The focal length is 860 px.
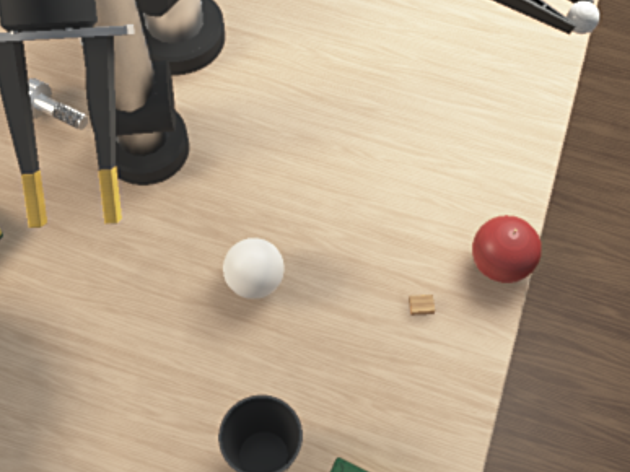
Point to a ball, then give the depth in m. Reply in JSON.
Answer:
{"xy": [253, 269], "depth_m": 0.909}

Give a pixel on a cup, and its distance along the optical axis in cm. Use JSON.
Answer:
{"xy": [261, 438], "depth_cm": 88.4}

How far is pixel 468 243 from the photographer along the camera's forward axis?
3.278 feet

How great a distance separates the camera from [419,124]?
1.08 m

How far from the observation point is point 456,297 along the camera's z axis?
96.7 cm

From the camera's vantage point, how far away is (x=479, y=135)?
107.0 centimetres

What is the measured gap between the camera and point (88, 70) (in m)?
0.56

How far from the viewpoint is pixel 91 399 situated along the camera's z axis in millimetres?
904

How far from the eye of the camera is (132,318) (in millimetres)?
948
